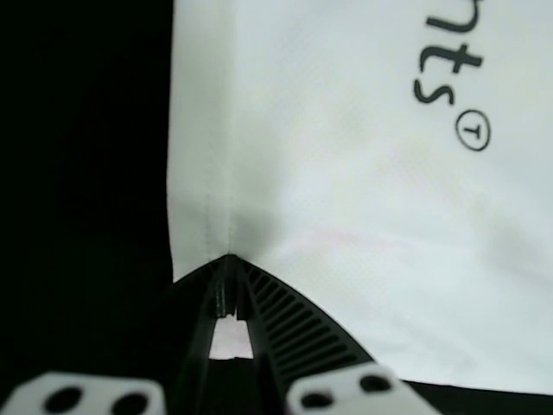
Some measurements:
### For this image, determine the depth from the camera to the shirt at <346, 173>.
About 14.7 cm.

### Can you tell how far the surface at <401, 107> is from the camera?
About 14.5 cm.

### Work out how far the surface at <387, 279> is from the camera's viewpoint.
About 16.2 cm.

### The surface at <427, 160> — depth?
About 15.0 cm.

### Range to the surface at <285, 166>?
About 14.3 cm.

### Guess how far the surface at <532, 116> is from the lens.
About 14.9 cm.

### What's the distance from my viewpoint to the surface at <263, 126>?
About 13.8 cm.

